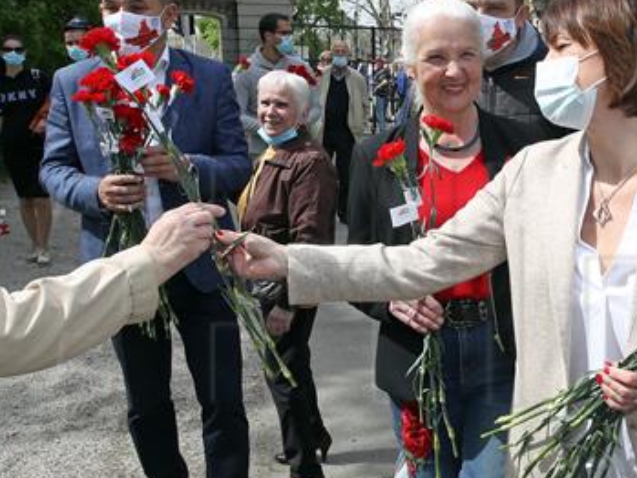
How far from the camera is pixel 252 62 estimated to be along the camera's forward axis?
30.3ft

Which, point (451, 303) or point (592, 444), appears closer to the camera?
point (592, 444)

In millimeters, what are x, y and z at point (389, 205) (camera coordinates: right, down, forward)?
(239, -110, 2986)

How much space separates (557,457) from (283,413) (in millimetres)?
2486

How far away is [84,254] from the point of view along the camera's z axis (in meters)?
3.86

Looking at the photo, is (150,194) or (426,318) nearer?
(426,318)

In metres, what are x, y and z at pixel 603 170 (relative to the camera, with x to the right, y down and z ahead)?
(0.74, -0.18, 2.29)

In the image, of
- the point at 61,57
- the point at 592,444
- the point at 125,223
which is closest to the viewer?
the point at 592,444

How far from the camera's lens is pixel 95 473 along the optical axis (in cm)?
479

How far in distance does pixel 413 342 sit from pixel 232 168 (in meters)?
1.25

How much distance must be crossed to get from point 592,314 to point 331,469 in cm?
291

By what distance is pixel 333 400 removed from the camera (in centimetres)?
588

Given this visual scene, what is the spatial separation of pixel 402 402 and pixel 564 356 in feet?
2.71

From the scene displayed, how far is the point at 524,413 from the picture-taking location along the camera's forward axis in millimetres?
2199

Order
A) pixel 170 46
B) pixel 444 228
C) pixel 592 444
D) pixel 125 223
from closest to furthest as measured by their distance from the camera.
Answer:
pixel 592 444 → pixel 444 228 → pixel 125 223 → pixel 170 46

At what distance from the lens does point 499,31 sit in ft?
12.2

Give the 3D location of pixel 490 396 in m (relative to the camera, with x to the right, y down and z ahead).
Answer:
(0.53, 0.49, 2.71)

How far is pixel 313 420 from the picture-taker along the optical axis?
4.64 metres

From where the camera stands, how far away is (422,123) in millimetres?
2904

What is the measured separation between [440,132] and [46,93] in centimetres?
749

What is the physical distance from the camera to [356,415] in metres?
5.61

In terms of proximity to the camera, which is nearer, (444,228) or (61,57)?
(444,228)

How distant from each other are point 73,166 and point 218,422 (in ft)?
4.07
